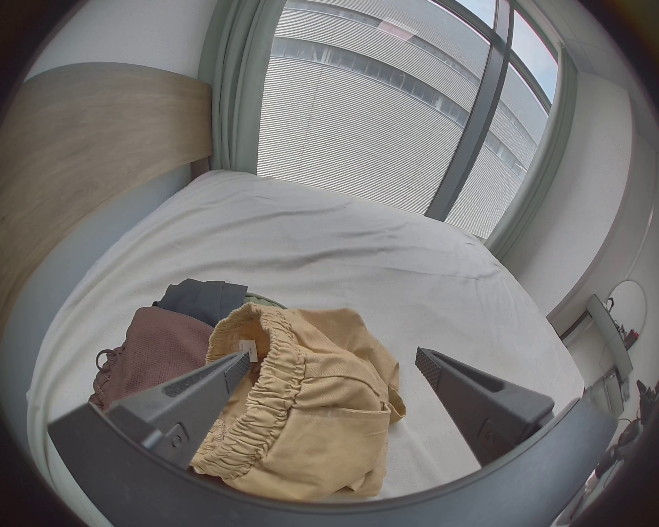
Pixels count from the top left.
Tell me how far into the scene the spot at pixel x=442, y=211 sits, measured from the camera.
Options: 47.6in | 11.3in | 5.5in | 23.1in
47.6in
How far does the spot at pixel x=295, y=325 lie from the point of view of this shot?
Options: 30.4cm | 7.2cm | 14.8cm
14.8cm
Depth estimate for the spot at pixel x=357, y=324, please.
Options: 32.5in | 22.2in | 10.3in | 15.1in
10.3in
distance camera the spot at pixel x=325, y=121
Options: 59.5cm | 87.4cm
87.4cm
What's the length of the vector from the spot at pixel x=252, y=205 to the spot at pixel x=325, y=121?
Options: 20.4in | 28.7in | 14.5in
28.7in
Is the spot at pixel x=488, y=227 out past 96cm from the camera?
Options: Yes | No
Yes
